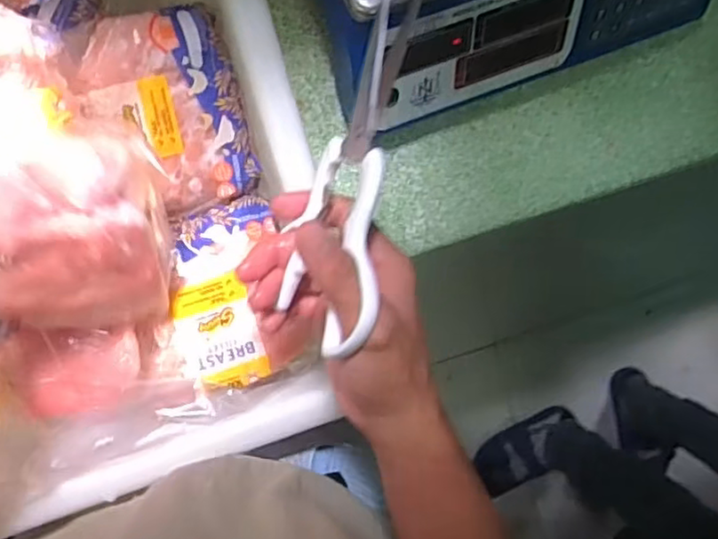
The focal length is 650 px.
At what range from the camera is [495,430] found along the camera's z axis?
1.49 metres

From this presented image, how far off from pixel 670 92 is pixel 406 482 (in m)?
0.44

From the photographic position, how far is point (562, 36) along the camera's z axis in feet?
1.72

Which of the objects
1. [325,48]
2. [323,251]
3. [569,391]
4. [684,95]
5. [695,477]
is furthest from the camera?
[569,391]

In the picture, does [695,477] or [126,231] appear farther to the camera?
[695,477]

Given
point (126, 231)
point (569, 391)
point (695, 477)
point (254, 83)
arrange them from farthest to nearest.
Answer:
point (569, 391) > point (695, 477) > point (254, 83) > point (126, 231)

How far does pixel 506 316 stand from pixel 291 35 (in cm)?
120.4

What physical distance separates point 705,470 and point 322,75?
3.722 feet

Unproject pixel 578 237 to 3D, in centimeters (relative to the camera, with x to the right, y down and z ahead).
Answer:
(50.3, -7.8, 157.3)

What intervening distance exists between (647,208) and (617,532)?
698mm

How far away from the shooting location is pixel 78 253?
374 millimetres

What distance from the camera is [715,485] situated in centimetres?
127.3

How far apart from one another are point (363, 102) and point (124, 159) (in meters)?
0.15

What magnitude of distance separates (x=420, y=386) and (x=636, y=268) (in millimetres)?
1350

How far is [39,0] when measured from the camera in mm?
421

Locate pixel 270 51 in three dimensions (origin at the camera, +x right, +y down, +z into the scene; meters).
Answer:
(-0.063, -0.155, 0.450)

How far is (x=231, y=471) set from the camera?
0.42 metres

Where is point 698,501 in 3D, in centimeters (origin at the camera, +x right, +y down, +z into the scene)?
(59.1, 40.3, 125.3)

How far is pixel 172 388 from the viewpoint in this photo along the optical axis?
1.519 feet

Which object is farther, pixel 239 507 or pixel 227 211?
pixel 227 211

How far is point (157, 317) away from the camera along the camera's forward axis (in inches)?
17.80

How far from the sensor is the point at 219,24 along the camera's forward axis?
469mm

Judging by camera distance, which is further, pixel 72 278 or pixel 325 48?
pixel 325 48
